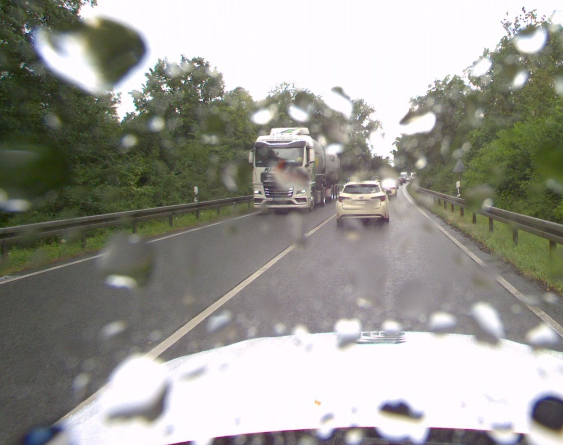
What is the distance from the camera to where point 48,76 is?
42.7 ft

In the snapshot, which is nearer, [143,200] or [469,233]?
[469,233]

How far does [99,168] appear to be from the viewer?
16525mm

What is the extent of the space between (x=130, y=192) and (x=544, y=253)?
15.6 meters

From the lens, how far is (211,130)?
32.4 metres

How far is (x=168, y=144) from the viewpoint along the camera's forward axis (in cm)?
2146

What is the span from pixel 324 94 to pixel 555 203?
1560 inches

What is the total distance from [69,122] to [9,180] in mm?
3960

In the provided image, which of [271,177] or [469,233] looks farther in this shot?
[271,177]

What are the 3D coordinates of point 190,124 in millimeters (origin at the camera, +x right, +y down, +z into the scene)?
(-5643, -6369, 28181)

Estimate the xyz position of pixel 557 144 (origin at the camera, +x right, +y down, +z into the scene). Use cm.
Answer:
(952, -258, 1259)

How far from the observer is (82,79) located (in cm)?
1395

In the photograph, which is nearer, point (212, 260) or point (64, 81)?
point (212, 260)

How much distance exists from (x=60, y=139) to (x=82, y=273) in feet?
32.2

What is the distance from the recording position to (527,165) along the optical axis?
587 inches

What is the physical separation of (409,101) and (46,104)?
34.3 m

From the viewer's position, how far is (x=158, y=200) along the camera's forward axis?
18.5 meters

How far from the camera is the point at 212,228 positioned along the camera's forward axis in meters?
14.4

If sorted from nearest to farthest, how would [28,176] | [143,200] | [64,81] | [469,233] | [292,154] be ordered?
[469,233], [28,176], [64,81], [143,200], [292,154]

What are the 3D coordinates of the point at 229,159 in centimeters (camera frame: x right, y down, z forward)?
(-295, -393, 2667)

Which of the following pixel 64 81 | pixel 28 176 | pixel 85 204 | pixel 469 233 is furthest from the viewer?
pixel 85 204

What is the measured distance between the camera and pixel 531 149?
13.7 meters

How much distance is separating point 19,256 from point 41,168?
4298 mm
